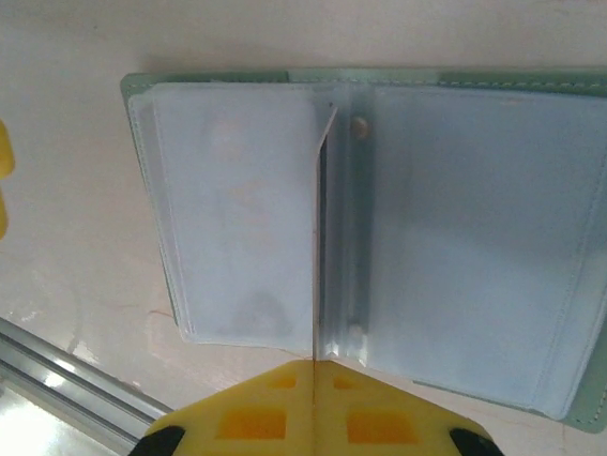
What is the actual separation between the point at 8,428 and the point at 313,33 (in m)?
0.39

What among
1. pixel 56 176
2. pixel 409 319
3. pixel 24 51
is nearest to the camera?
pixel 409 319

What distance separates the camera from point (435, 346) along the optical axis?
13.2 centimetres

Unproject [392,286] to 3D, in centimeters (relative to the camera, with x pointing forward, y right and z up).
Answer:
(12.8, 2.7, -1.8)

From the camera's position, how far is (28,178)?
7.63 inches

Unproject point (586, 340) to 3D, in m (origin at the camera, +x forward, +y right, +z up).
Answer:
(0.121, 0.083, -0.033)

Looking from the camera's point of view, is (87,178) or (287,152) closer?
(287,152)

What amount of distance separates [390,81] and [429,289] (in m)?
0.06

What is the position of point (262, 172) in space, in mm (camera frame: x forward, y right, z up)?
(125, -12, 16)

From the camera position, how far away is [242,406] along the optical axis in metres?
0.07

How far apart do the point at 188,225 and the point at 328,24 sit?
0.08 m

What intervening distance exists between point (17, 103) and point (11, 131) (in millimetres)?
16

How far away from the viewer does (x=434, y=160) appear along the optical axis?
0.11m

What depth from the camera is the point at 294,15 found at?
0.12m

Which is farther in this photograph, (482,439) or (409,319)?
(409,319)

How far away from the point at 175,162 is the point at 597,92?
0.380ft

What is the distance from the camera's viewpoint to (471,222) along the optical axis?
0.11 m

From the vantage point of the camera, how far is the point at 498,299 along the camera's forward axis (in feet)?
0.40

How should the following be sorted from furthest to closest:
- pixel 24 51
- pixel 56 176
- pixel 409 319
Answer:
pixel 56 176, pixel 24 51, pixel 409 319

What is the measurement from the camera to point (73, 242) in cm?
20.1

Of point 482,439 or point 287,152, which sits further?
point 287,152

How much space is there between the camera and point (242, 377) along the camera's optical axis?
19.2cm

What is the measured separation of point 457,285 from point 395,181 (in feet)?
0.12
